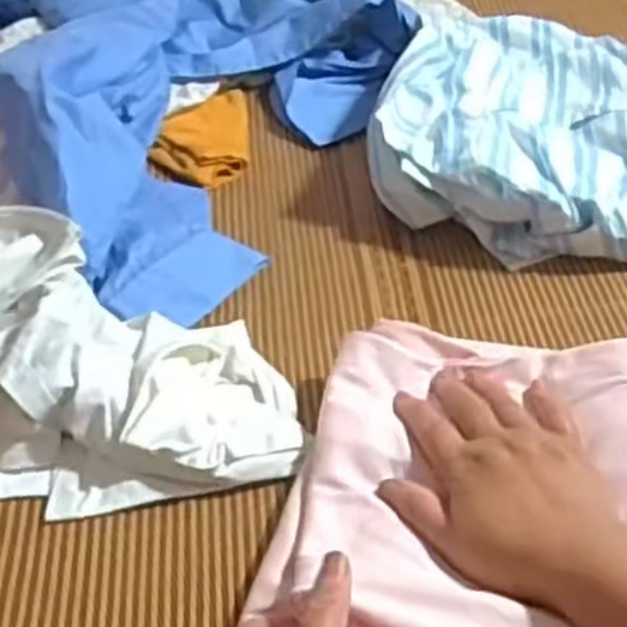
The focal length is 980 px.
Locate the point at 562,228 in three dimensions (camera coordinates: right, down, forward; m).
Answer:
(0.185, -0.063, 0.704)

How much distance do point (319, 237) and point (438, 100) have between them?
15.3 centimetres

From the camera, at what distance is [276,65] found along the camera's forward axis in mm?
942

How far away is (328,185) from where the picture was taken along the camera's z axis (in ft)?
2.706

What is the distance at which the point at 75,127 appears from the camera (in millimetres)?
758

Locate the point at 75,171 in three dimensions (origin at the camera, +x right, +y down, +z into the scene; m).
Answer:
(-0.177, -0.108, 0.752)

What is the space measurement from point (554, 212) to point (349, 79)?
333 millimetres

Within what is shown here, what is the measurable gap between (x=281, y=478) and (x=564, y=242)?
28.8 cm

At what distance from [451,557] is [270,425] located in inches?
6.03

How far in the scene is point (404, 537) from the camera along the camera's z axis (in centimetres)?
54.5

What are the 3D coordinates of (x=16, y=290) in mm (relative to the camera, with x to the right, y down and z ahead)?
(-197, -17, 678)

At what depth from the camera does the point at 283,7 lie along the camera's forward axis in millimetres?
967

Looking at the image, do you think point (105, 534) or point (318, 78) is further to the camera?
point (318, 78)

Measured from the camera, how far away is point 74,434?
61.0cm

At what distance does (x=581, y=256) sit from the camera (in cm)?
72.8

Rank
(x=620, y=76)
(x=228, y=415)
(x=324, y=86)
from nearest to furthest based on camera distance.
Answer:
(x=228, y=415), (x=620, y=76), (x=324, y=86)

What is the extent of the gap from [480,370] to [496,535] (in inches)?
5.91

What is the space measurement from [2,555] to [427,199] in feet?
1.265

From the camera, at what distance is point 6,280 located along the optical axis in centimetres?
68.7

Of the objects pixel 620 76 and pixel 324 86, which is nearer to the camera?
pixel 620 76

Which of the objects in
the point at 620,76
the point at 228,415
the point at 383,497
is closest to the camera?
the point at 383,497

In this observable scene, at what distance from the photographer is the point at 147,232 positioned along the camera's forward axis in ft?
2.461

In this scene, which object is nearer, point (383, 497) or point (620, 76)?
point (383, 497)
